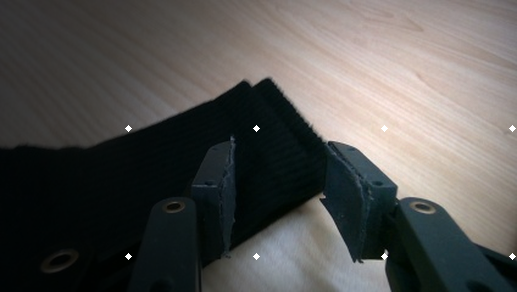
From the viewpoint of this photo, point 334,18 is 8.1 in away.
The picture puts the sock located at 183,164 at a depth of 4.5 in.
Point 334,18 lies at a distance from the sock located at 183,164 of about 6.6 in.
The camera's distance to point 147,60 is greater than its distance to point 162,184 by 2.9 in.
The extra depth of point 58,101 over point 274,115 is 1.0 in.
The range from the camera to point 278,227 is 4.3 in.
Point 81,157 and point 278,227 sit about 3.5 in from each other.
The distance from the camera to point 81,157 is 4.4 in.
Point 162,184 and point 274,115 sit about 2.4 in from each other.
